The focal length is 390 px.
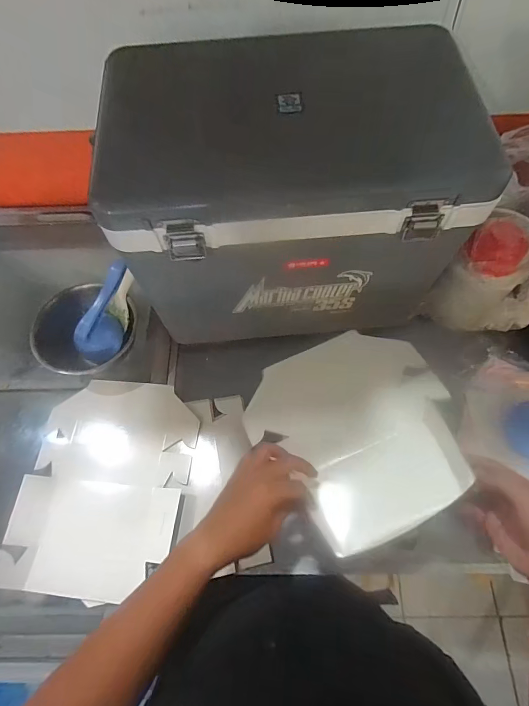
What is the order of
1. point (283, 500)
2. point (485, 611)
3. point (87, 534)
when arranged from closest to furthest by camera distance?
point (283, 500)
point (87, 534)
point (485, 611)

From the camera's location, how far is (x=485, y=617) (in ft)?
3.626

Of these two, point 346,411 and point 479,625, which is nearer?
point 346,411

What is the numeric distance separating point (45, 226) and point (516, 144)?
39.90 inches

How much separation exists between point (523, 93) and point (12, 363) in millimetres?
1163

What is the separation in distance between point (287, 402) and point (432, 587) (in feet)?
3.410

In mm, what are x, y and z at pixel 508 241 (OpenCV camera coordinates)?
(362, -165, 577)

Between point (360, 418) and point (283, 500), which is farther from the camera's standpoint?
point (360, 418)

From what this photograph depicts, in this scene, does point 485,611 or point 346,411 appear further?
point 485,611

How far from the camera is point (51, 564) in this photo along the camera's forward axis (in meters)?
0.619

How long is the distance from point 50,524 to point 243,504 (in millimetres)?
423

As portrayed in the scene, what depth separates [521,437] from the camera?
2.190 feet

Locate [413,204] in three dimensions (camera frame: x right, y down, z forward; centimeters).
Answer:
(17.7, -17.6, 46.2)

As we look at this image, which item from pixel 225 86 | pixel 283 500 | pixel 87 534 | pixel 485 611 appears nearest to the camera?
pixel 283 500

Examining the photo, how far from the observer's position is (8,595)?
725 mm

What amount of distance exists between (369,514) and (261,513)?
16.8 cm

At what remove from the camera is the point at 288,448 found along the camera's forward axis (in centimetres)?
56.3

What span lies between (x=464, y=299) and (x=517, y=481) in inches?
12.89

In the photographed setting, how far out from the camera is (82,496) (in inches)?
26.25

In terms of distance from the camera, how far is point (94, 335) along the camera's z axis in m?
0.727

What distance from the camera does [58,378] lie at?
0.757m

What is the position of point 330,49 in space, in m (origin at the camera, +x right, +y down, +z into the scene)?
(0.086, -0.396, 0.508)

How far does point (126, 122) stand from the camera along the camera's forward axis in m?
0.467
